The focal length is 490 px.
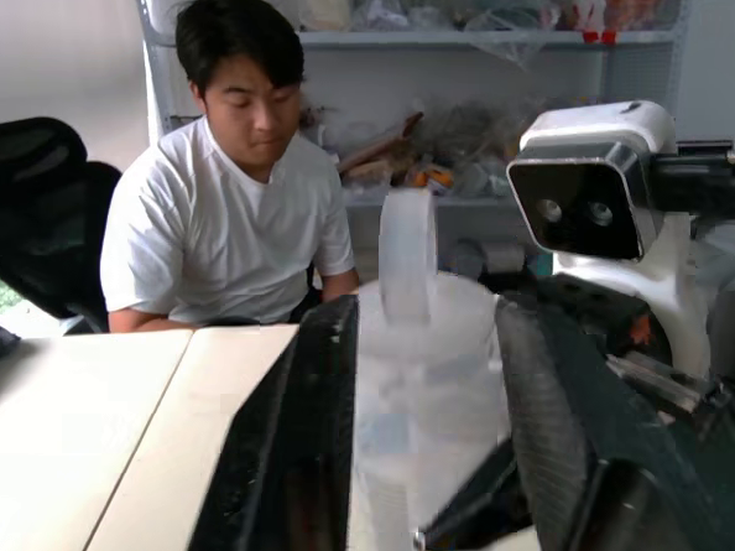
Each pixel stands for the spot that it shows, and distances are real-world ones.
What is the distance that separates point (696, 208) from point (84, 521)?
1.367ft

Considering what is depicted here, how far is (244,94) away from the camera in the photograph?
74.8cm

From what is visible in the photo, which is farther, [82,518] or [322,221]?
[322,221]

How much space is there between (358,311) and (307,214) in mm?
929

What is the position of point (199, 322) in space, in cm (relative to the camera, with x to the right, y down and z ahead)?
(-31.4, 8.9, 92.2)

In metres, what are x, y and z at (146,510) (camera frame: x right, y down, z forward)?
(-0.163, 0.174, 0.360)

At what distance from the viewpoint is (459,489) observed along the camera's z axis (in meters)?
0.105

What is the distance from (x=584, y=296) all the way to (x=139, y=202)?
2.576 feet

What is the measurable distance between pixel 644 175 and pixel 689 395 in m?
0.063

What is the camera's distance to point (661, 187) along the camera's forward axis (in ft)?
0.463

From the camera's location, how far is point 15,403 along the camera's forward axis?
1.559 feet

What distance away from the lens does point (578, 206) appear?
15.2cm

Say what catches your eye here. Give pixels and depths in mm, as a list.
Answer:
- person (241, 213): 898 mm

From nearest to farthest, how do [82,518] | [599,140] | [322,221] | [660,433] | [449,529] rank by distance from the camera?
[660,433] < [449,529] < [599,140] < [82,518] < [322,221]

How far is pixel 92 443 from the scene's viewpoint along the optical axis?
0.427 metres

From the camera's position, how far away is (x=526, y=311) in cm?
9.3

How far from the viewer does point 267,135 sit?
77.9 centimetres

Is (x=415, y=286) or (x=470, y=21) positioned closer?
(x=415, y=286)
